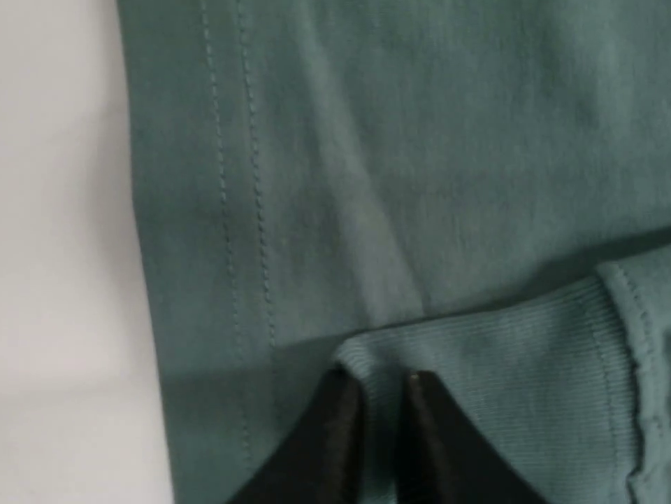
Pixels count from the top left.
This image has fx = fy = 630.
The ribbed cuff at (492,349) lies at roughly 11 cm from the camera.
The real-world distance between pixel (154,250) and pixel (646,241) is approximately 9 cm.
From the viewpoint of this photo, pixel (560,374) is 11 cm away.
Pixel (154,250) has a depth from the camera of 12 cm.
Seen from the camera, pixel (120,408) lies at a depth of 12 cm.
